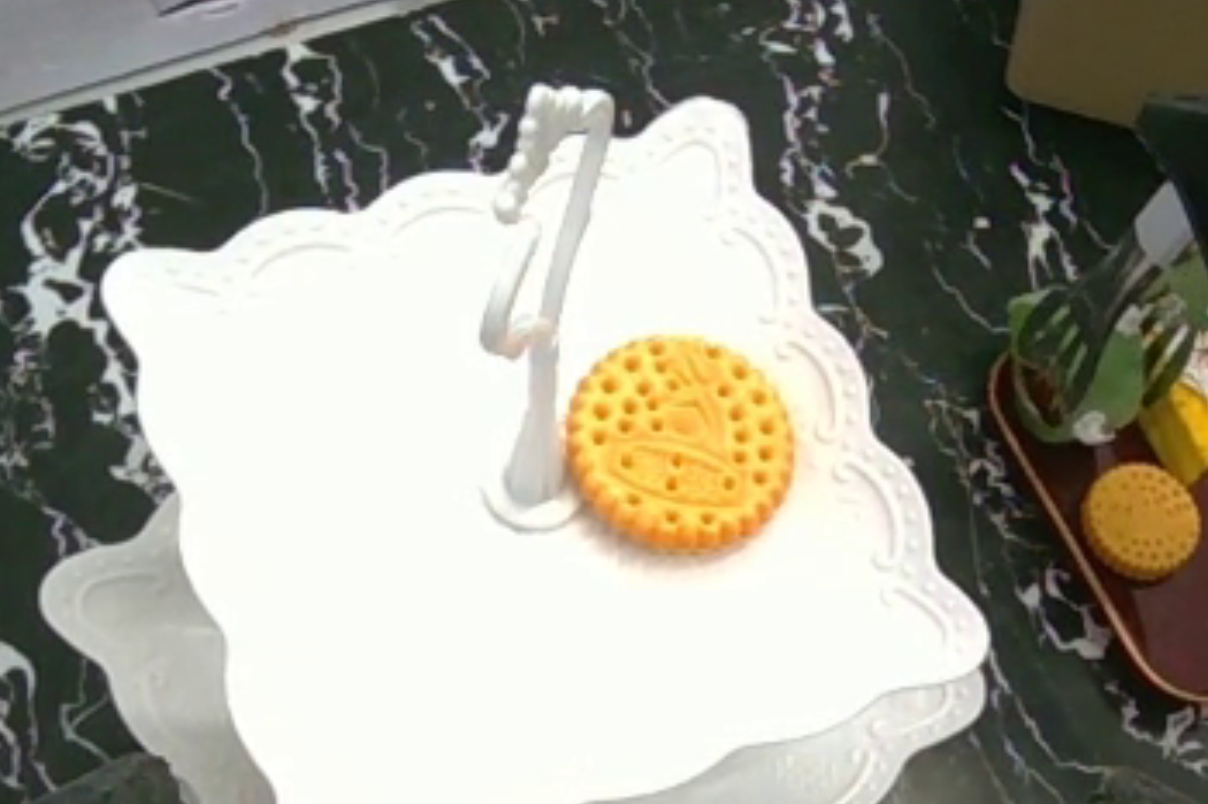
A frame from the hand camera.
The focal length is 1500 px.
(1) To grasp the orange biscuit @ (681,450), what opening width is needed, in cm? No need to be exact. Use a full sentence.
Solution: Measured across, the orange biscuit @ (681,450) comes to 5cm.
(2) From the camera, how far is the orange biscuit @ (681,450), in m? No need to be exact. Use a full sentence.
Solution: The orange biscuit @ (681,450) lies at roughly 0.31m from the camera.
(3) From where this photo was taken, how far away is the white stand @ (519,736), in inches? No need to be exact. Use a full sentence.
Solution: The white stand @ (519,736) has a depth from the camera of 11in.
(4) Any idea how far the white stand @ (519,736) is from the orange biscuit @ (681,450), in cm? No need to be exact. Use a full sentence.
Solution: The orange biscuit @ (681,450) lies at a distance from the white stand @ (519,736) of about 7cm.
